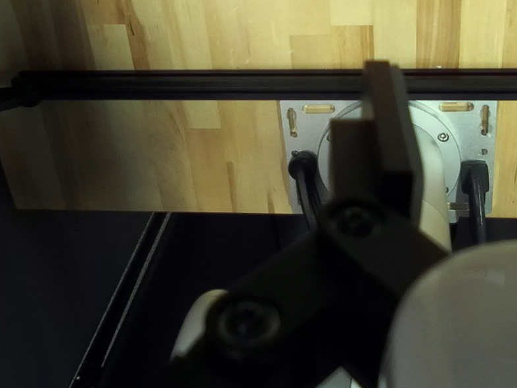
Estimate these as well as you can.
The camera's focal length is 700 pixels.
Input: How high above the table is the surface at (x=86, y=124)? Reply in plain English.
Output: Its height is 0.0 cm.
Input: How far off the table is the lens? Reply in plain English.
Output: The camera is at 53.3 cm.
